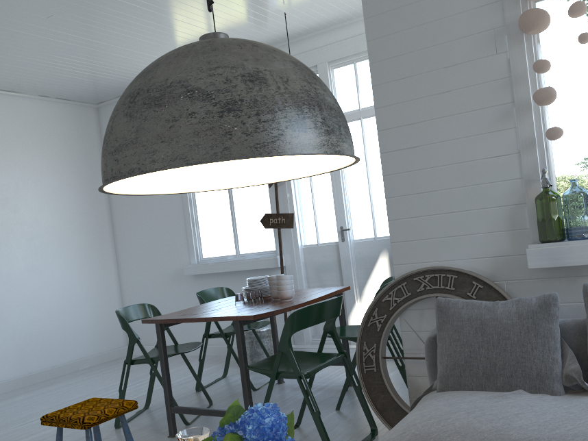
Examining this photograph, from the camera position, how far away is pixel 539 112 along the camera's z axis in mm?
3553

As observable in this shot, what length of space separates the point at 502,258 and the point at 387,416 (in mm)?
1233

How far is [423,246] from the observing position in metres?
3.92

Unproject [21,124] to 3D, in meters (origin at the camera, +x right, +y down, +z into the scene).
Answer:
(-3.48, -1.22, 7.72)

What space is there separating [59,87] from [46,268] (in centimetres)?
233

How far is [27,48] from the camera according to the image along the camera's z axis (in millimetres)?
6239

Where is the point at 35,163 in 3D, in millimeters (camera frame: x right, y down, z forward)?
(-3356, -742, 7817)

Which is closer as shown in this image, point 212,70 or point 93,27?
point 212,70

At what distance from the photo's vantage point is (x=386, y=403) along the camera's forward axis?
3886 millimetres

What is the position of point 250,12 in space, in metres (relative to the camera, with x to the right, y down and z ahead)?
(-0.43, -2.05, 6.08)

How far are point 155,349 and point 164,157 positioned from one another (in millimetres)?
4579

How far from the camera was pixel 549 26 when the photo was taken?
140 inches

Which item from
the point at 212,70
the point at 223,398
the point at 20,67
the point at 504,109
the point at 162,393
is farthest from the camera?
the point at 20,67

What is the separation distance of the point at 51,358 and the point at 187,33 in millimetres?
4408

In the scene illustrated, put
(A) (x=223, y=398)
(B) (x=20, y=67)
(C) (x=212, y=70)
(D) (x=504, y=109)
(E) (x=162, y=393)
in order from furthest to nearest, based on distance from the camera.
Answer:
1. (B) (x=20, y=67)
2. (E) (x=162, y=393)
3. (A) (x=223, y=398)
4. (D) (x=504, y=109)
5. (C) (x=212, y=70)

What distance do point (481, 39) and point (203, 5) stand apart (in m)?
2.99

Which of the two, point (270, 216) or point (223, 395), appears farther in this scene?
point (270, 216)

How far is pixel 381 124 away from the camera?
403cm

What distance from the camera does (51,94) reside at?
7977mm

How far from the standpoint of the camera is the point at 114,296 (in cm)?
866

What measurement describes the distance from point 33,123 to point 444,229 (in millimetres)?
6065

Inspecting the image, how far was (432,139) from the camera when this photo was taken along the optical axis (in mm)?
3862

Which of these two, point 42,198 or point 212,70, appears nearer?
point 212,70
